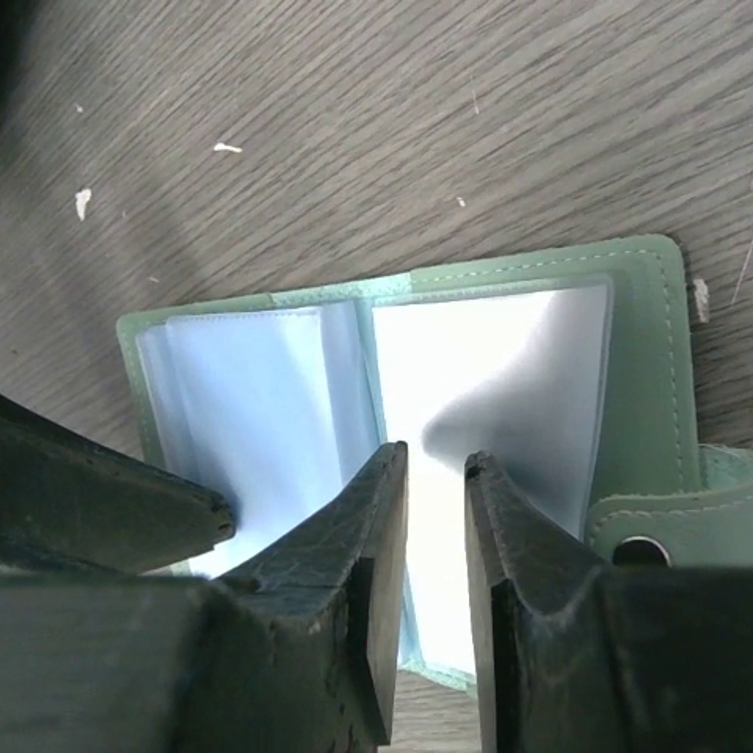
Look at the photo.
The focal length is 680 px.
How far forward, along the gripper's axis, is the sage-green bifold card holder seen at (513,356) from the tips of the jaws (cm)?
1.2 centimetres.
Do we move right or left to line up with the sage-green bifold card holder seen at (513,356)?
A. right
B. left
A. right
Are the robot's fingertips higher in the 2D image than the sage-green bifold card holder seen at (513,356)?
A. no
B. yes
A. no
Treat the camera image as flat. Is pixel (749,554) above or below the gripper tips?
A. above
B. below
B. below
